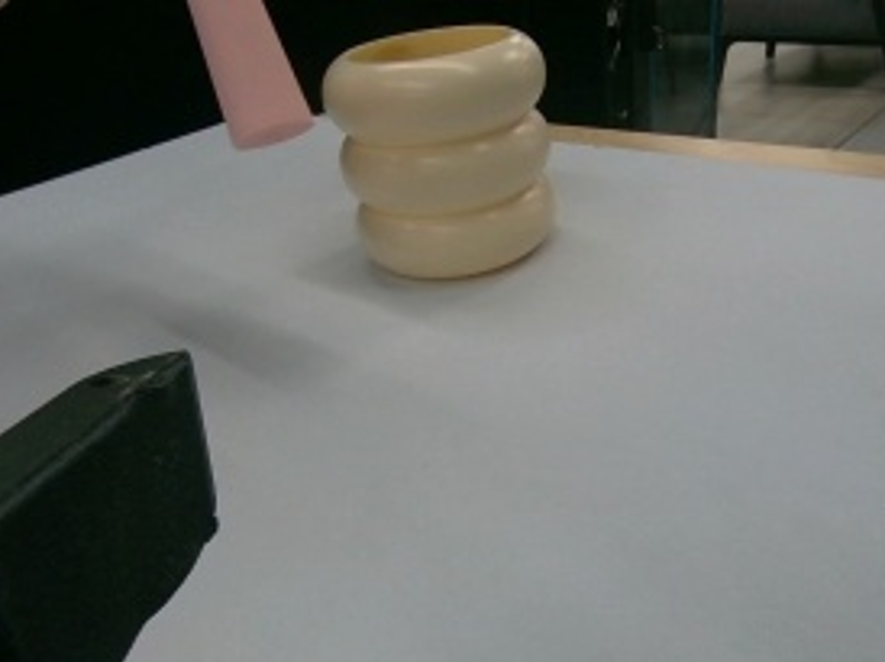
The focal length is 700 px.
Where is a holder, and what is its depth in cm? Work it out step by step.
Pixel: (447, 153)
Opposite edges: (339, 166), (547, 140)
Span in pixels = √((547 − 339)² + (166 − 140)²) = 210 px
True span ≈ 9.8 cm
Depth = focal length × true span ÷ span in pixels = 700 × 9.8 ÷ 210 = 32.7 cm
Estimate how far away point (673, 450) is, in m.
0.22
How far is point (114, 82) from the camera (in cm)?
80.9
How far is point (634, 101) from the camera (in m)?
1.60
